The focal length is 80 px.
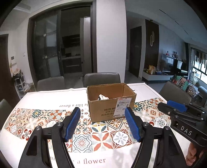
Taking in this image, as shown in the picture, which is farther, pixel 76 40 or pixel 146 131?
pixel 76 40

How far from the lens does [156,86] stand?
7.431ft

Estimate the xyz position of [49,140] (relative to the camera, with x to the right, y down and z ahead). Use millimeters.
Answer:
(-266, 264, 265)

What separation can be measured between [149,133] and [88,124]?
37.5 cm

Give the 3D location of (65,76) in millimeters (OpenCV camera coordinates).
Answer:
(-1569, -470, 3056)

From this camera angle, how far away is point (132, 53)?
3.082 meters

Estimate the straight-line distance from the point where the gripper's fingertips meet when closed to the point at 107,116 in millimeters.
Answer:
284

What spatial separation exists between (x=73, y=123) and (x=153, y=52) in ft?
10.059

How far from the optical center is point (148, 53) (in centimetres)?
220.3

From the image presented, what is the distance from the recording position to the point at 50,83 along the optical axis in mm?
712

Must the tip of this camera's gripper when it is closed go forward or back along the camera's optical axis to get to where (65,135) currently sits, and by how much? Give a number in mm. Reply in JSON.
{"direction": "back", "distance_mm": 62}

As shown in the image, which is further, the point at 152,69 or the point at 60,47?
the point at 152,69

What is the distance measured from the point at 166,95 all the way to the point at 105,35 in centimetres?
132.0

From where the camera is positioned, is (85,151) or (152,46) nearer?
(85,151)

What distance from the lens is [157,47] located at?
207.7cm

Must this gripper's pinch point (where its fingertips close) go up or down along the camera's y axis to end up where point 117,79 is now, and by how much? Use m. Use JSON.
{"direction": "up", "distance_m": 0.125}

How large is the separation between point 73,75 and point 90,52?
6.414 ft

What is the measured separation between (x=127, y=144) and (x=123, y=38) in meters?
1.579

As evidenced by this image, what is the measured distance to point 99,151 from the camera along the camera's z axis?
0.841ft

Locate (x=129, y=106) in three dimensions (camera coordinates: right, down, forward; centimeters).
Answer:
(14.1, 9.6, 38.7)

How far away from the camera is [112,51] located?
54.33 inches

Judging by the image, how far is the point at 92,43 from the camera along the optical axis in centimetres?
127.4

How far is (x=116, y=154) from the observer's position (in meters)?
0.237

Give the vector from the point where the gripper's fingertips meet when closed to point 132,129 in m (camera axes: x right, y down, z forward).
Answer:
(0.039, 0.019, -0.042)

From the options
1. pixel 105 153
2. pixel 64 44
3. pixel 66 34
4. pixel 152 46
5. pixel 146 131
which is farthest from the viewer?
pixel 64 44

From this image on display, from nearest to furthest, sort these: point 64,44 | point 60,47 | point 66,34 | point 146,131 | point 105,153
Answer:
point 146,131 < point 105,153 < point 60,47 < point 66,34 < point 64,44

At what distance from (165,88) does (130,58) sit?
311.6 cm
